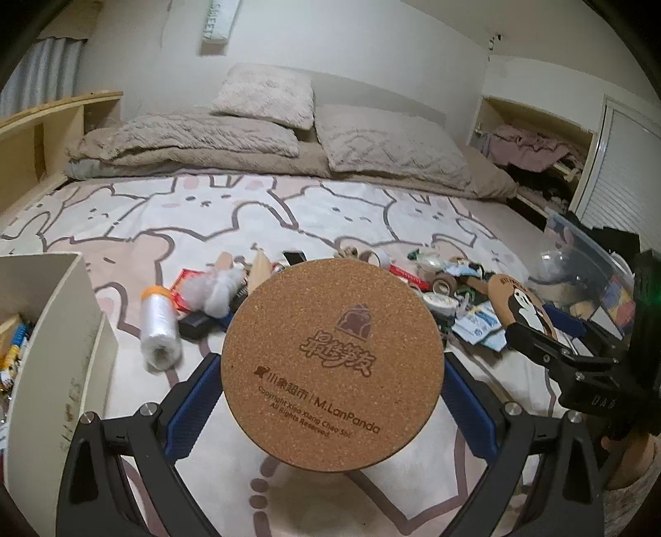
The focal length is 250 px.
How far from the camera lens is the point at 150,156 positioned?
54.7cm

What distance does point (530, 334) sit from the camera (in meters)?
0.125

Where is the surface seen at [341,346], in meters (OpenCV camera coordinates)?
(0.005, 0.025, 0.101)

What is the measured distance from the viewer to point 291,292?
11.4 centimetres

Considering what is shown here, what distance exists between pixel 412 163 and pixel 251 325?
94.7 centimetres

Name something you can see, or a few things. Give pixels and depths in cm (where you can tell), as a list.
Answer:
- white open box (62,339)
- clear plastic bin (591,264)
- round cork coaster (331,331): 10.4 cm

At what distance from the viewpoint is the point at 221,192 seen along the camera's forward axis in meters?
0.540

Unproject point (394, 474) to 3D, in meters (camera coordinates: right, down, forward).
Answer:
(0.057, 0.161, 0.166)

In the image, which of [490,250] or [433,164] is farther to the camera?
[433,164]

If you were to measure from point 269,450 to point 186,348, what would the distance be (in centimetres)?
19.6

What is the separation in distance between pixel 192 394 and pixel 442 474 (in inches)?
8.64

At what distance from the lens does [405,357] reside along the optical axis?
3.80 inches

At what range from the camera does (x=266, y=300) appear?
0.113 metres

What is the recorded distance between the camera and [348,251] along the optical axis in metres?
0.368

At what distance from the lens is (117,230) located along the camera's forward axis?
1.188 feet

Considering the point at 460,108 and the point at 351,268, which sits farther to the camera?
the point at 460,108

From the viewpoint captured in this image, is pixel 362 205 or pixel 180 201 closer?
pixel 180 201

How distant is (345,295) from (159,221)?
47.1cm
